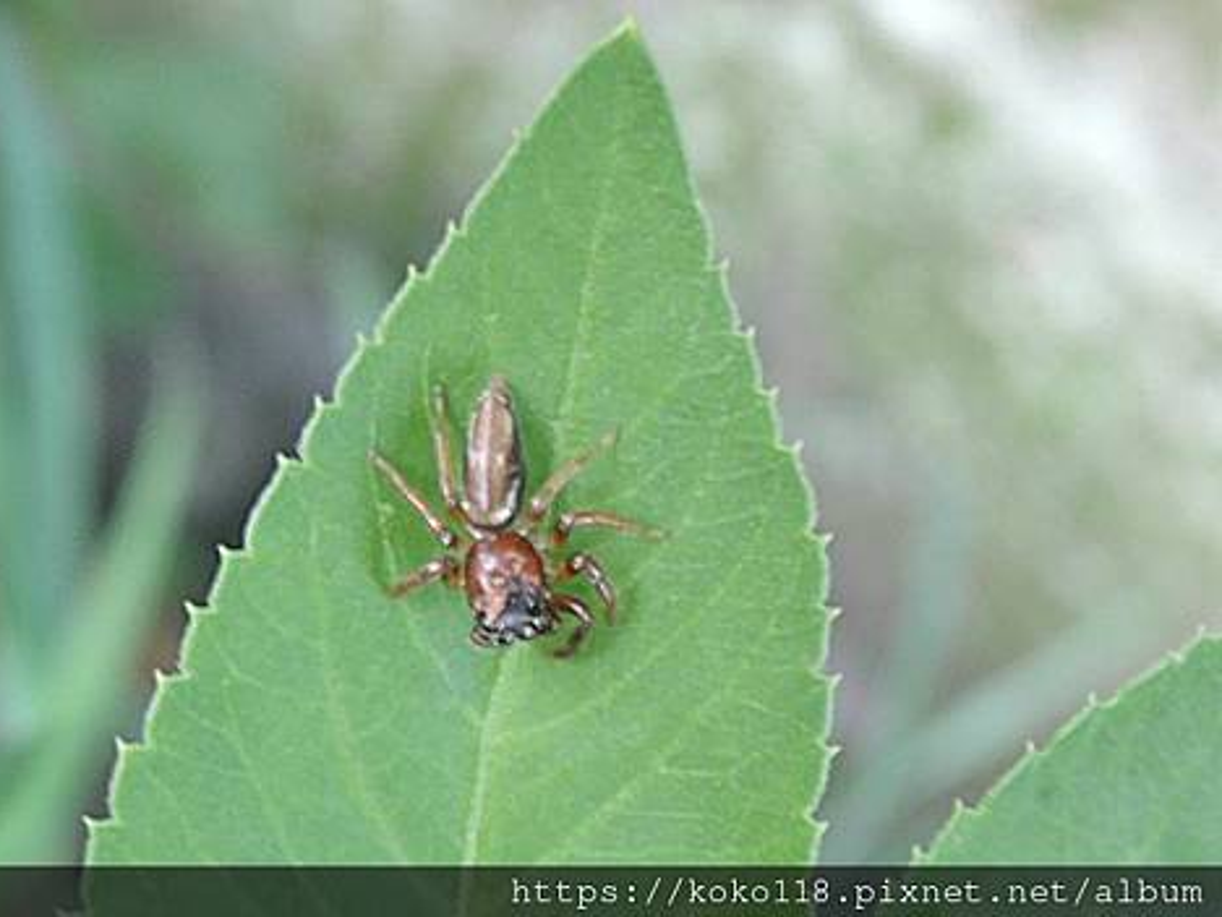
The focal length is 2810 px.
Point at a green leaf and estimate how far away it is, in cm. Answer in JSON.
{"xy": [520, 719], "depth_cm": 7.4}
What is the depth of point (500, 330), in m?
0.073
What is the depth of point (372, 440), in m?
0.074
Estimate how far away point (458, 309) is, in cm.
7.2
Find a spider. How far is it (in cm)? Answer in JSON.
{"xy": [507, 529], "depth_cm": 8.2}
